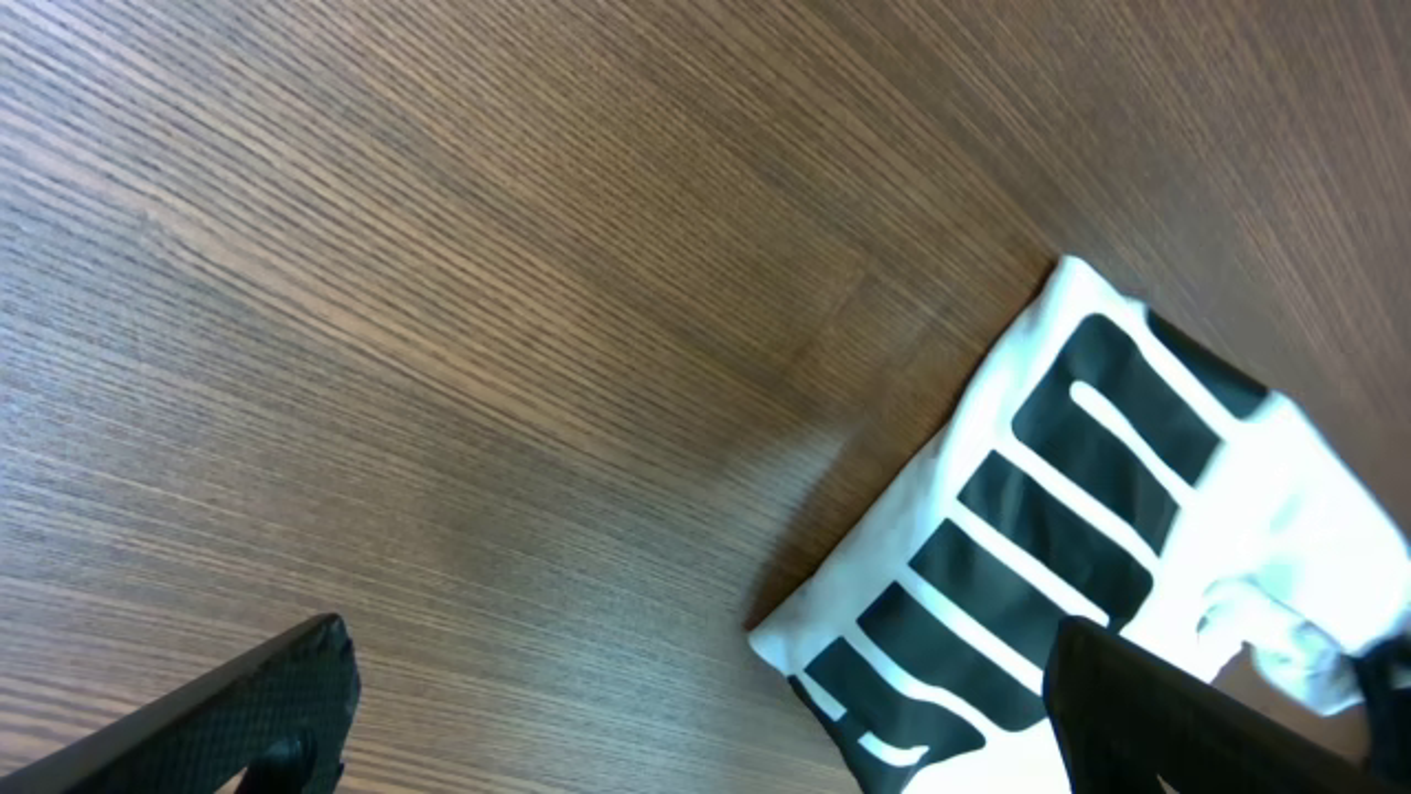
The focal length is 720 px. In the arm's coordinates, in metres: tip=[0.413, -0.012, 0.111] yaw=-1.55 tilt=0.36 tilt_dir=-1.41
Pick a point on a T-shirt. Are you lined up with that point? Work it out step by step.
T-shirt: pixel (1129, 495)
Where the gripper would land: (553, 352)
Gap right in the image ≈ 0.185 m
Gap up in the image ≈ -0.057 m
Image right, in the arm's axes = (cos(yaw), sin(yaw)) = (cos(-1.55), sin(-1.55)) = (0.021, -1.000)
Image up, in the arm's axes = (-sin(yaw), cos(yaw)) = (1.000, 0.021)
Move = gap right × image right + gap up × image up = 0.185 × (0.021, -1.000) + (-0.057) × (1.000, 0.021) = (-0.053, -0.186) m
New position = tip + move = (0.413, -0.012) + (-0.053, -0.186) = (0.360, -0.198) m
Distance to move = √((-0.053)² + (-0.186)²) = 0.193 m
Lined up (within 0.02 m)? 0.193 ≥ 0.02, so no
